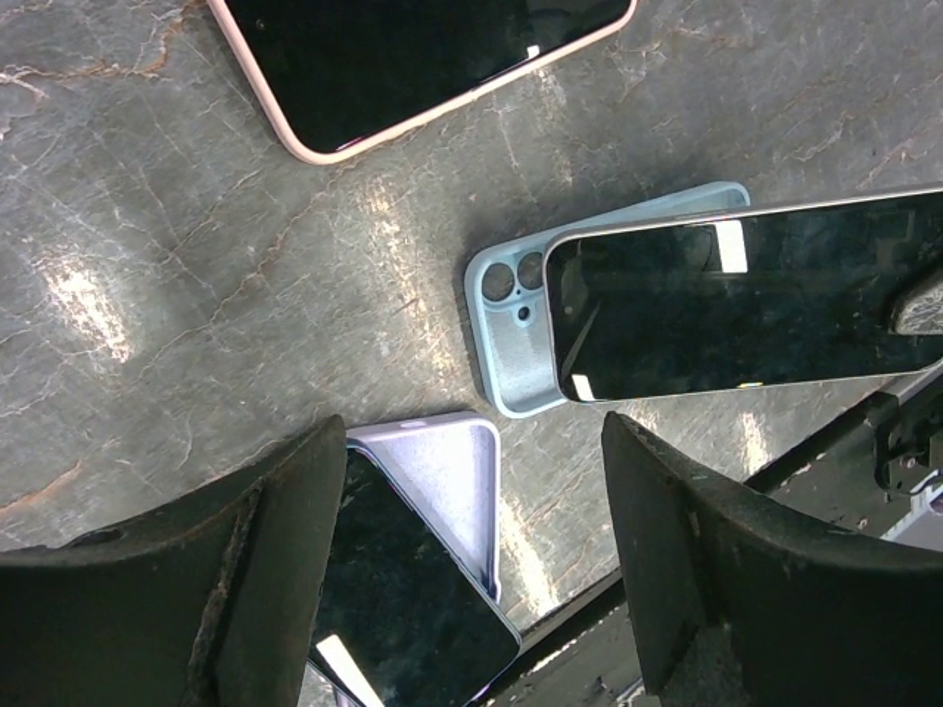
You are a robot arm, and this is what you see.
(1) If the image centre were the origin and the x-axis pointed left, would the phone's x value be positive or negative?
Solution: Negative.
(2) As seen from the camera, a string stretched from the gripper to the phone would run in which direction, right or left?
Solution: Right.
